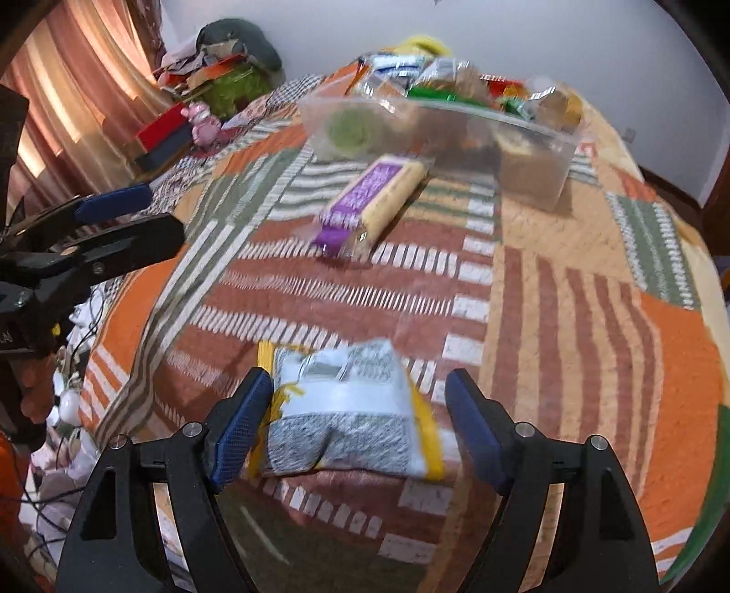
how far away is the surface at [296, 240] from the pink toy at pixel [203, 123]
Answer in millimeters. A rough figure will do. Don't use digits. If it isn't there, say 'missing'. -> one thousand twenty-eight millimetres
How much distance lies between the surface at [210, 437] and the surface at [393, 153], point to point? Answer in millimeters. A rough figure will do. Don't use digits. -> two hundred thirty-three millimetres
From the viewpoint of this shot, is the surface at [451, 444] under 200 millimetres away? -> yep
